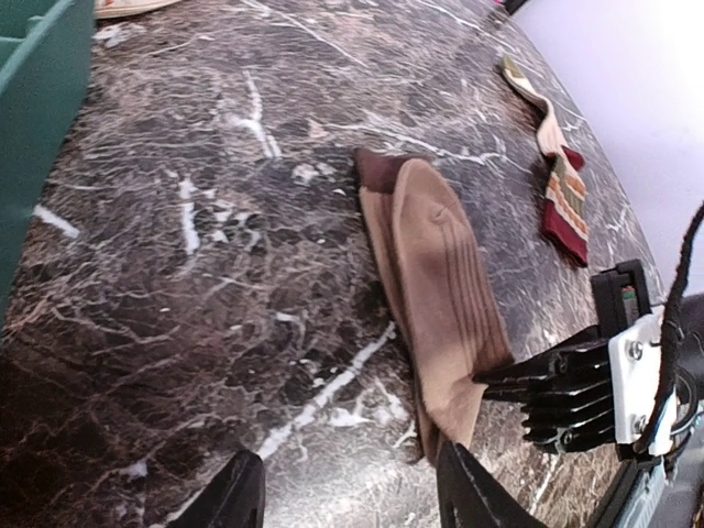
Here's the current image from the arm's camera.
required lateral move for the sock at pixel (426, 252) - Right.
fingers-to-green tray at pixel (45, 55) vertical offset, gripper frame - Up 11 centimetres.
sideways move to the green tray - Left 10 centimetres.
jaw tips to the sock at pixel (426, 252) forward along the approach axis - 13 centimetres.
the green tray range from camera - 8 centimetres.
